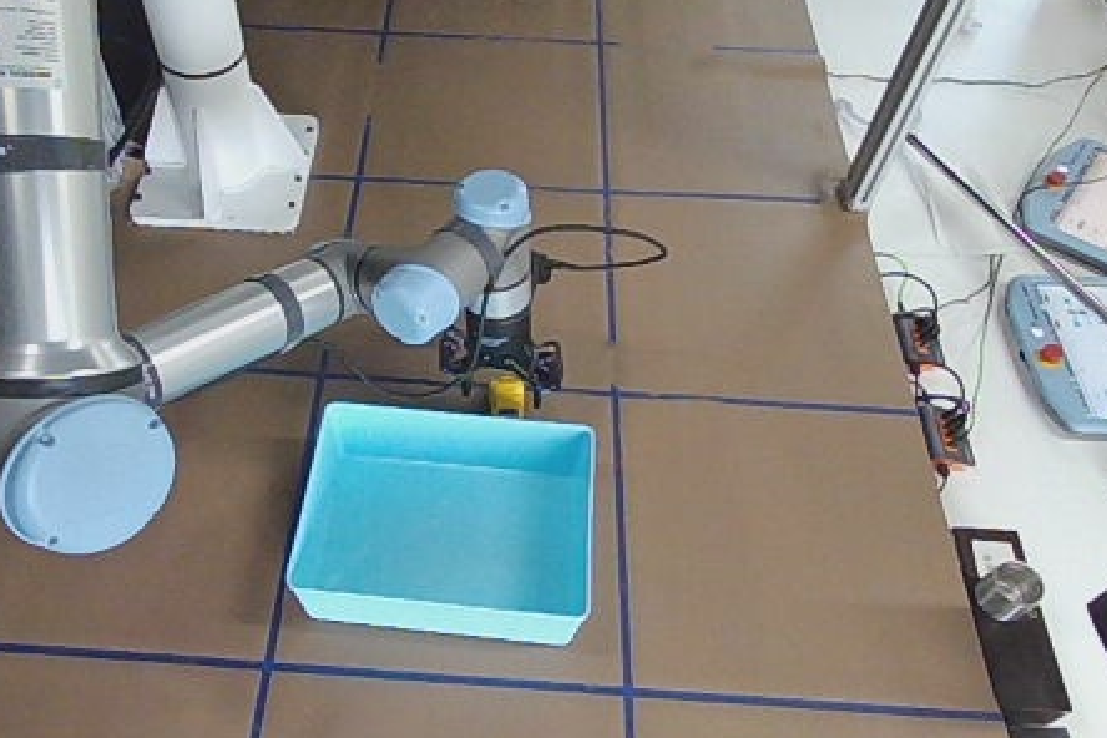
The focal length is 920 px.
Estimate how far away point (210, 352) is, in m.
0.855
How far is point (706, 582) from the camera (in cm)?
108.3
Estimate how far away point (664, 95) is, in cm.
161.9
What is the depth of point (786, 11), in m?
1.768
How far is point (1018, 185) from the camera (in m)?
1.613
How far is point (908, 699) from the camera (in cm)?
100.3
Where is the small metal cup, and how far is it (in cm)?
(1011, 589), 109.1 cm
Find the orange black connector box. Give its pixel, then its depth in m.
(918, 332), 1.382 m
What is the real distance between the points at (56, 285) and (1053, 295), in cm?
145.2
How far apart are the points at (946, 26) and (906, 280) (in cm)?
43.7
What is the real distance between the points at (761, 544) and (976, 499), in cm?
37.9
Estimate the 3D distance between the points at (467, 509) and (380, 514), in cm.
10.7
